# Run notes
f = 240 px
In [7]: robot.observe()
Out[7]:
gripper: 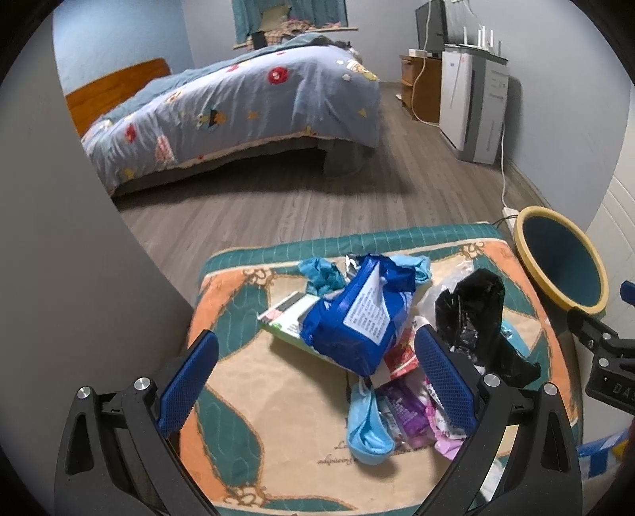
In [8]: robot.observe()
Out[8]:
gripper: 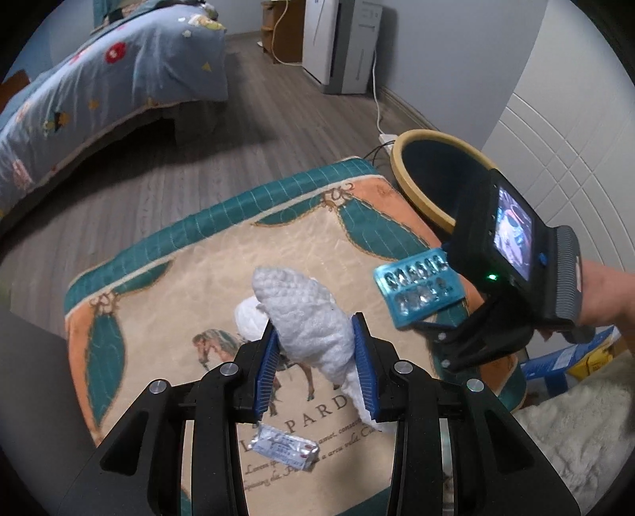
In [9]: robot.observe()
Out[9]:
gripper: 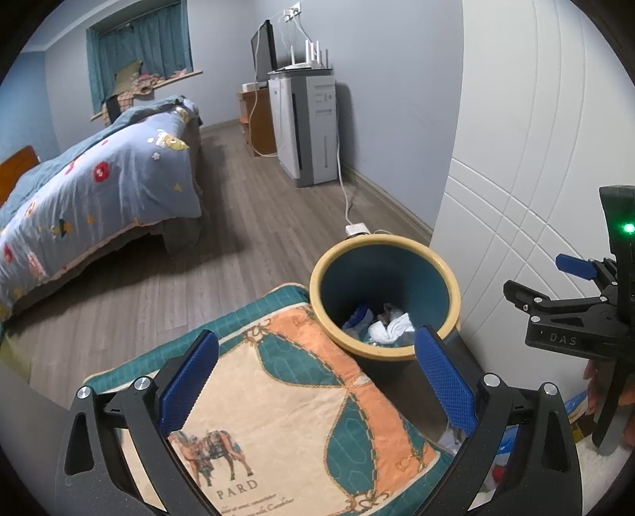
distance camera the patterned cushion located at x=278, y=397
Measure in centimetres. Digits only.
29.6
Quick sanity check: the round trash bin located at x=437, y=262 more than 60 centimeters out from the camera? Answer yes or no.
No
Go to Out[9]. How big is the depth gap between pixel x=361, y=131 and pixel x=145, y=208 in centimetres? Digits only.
30.7
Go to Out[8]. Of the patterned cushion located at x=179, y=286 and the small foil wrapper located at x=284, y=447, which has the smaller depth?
small foil wrapper
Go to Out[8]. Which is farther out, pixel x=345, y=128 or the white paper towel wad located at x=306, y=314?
pixel x=345, y=128
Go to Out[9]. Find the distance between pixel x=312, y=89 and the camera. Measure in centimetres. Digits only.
88.4
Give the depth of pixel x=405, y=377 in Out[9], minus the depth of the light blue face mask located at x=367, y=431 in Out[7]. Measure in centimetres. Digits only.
35.1
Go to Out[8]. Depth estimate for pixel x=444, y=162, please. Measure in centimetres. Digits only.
42.2
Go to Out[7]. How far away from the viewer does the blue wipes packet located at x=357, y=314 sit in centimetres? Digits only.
18.5
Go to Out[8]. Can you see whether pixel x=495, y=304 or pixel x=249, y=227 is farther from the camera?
pixel x=249, y=227
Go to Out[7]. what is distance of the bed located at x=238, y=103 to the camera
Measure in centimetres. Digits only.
75.2
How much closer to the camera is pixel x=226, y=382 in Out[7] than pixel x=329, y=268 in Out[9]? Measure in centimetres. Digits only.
21.0
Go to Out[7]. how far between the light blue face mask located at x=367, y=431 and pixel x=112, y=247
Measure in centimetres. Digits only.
41.2
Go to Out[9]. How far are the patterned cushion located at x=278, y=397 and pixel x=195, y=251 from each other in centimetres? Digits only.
77.0
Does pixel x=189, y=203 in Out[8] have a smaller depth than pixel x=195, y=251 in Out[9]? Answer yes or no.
Yes
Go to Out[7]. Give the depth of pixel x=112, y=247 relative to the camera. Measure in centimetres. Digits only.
27.9
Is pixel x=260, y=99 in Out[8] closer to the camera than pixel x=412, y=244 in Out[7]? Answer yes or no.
No
